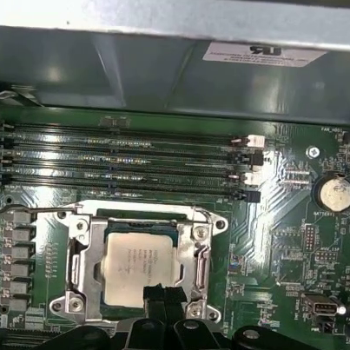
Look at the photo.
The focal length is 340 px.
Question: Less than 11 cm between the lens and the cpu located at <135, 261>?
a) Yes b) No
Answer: b

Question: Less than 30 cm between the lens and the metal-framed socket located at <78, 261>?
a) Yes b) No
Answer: a

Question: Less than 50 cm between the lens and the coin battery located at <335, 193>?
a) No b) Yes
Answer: b

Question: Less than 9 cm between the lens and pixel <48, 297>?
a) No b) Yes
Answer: a

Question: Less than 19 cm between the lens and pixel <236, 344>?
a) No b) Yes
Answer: b

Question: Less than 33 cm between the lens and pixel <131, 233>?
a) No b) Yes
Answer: b

